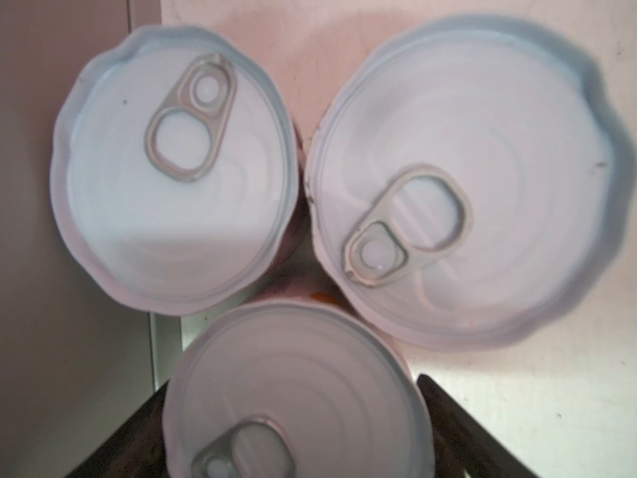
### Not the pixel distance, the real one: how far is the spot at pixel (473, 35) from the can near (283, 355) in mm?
~84 millimeters.

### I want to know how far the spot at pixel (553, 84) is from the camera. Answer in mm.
~68 millimeters.

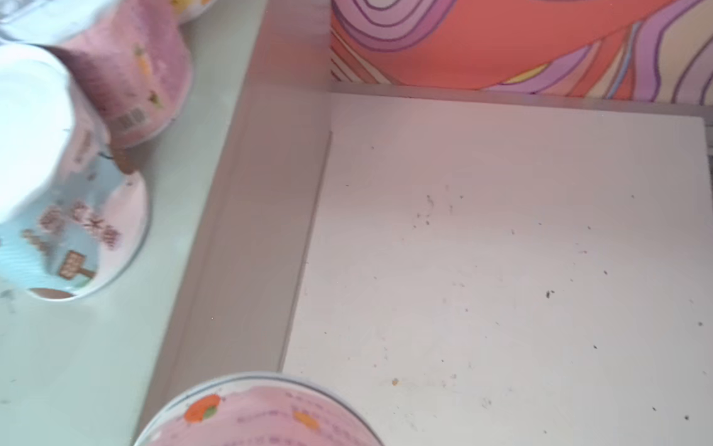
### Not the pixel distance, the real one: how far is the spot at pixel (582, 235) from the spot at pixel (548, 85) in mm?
~217 millimeters.

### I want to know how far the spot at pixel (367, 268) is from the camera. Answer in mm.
~555 millimeters.

